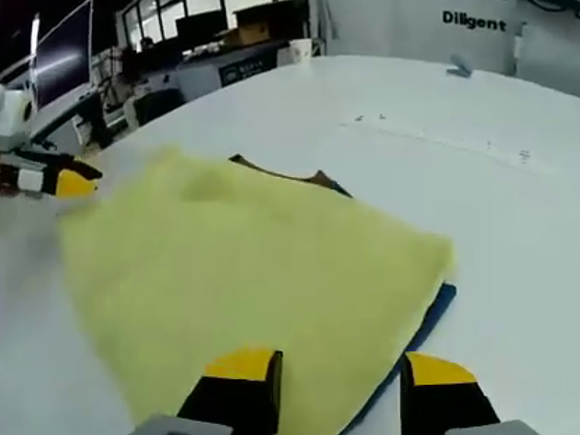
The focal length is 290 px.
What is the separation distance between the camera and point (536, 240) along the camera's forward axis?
0.580 feet

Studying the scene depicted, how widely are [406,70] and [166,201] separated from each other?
686 mm

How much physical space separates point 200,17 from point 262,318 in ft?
11.21

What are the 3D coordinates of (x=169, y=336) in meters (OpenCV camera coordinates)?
(-0.082, 0.078, 0.173)

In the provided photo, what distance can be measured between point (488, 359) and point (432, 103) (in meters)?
0.44

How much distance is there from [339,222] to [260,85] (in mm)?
605

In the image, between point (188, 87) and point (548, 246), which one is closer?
point (548, 246)

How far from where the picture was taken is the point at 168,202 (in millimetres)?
293

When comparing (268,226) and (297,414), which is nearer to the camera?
(297,414)

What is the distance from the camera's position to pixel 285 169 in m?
0.33

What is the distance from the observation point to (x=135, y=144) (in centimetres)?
53.2

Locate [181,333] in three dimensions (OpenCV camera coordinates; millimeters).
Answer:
(-72, 75, 174)

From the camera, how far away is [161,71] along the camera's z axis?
2.50 metres

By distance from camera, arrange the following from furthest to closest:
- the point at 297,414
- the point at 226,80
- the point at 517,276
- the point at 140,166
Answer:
the point at 226,80, the point at 140,166, the point at 517,276, the point at 297,414

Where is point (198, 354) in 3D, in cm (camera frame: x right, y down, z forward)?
(-5.8, 8.3, 16.1)

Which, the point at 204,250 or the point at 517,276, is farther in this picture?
the point at 204,250

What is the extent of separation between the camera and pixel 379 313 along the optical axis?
0.493 feet

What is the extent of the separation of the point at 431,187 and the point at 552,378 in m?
0.20

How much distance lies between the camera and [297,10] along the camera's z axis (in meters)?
2.33

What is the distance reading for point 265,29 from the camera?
2305 millimetres

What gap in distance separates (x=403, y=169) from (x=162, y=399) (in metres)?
0.29

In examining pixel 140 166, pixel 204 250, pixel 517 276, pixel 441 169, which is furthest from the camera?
pixel 140 166

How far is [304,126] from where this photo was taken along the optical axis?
0.42 metres
